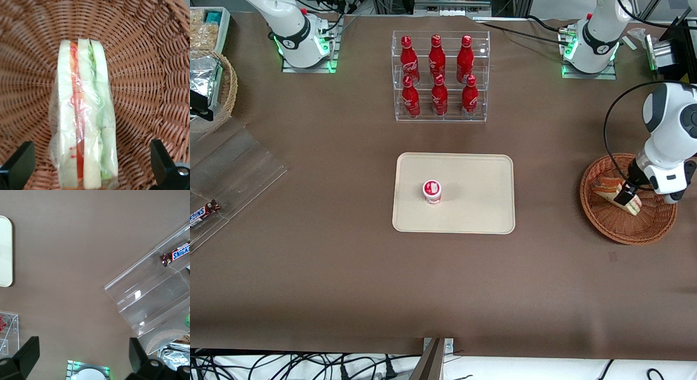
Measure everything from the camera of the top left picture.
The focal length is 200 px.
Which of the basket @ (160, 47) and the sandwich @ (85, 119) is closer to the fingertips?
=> the sandwich
